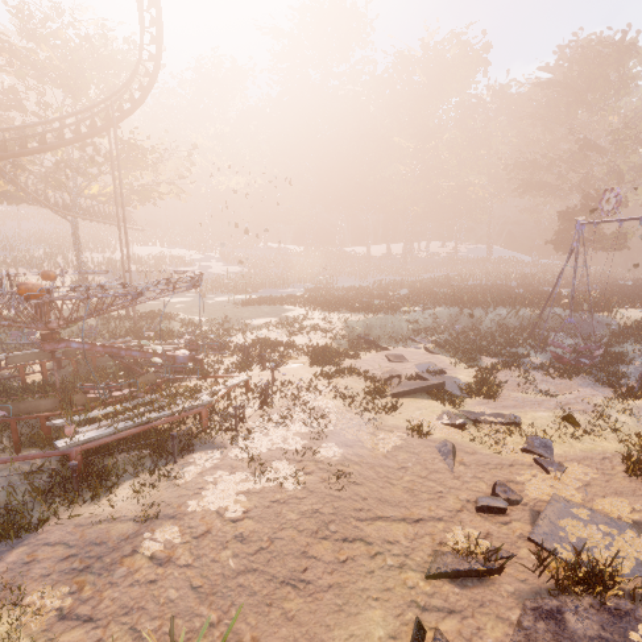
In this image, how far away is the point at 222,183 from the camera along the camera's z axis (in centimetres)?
6987

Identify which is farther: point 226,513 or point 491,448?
point 491,448

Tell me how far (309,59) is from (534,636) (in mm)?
76424

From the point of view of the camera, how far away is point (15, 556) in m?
6.63

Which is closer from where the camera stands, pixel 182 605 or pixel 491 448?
pixel 182 605

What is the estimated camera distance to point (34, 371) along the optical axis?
19.0 m

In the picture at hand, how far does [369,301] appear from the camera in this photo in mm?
31899

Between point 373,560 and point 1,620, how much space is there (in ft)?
17.6

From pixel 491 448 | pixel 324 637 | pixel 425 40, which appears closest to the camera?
pixel 324 637

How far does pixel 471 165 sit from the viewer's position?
217 feet

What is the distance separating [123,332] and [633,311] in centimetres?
3036

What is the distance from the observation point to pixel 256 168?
2575 inches

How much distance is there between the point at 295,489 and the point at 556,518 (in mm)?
4949

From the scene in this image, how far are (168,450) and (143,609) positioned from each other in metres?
4.81

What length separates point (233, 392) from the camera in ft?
46.9

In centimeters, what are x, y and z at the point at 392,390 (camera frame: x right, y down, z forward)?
(261, 259, 1530)

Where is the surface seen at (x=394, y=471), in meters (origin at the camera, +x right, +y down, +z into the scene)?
(1.74, 3.54, 9.72)

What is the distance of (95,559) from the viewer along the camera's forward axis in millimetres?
6636

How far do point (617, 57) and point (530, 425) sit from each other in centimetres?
5457

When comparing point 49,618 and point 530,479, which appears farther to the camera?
point 530,479

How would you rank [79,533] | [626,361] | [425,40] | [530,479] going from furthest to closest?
1. [425,40]
2. [626,361]
3. [530,479]
4. [79,533]

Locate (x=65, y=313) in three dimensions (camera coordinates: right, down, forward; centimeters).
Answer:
(-1797, -48, 2989)

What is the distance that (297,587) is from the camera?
6.35m
